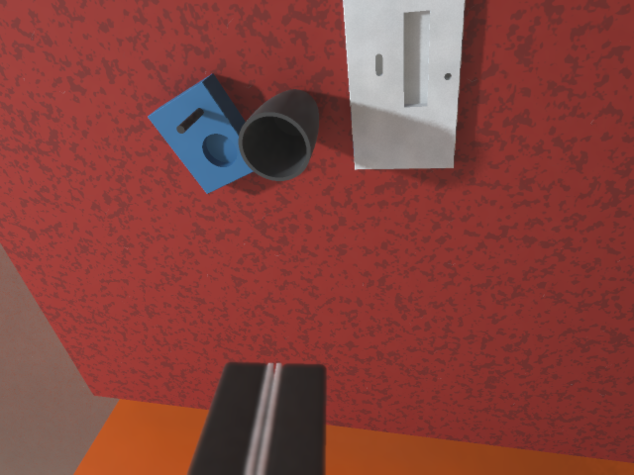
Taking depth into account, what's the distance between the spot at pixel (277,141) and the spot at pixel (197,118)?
0.06 meters
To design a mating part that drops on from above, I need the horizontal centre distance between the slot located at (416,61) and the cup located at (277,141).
0.09 meters
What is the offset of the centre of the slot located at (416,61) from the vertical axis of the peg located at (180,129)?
0.16 meters
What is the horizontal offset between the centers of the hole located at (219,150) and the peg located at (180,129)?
0.03 meters
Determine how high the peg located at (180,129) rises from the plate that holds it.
0.03 meters
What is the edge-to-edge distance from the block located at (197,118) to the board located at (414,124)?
0.07 meters
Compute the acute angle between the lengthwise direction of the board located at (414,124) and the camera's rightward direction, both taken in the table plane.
84°
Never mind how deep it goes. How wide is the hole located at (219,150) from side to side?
0.03 meters
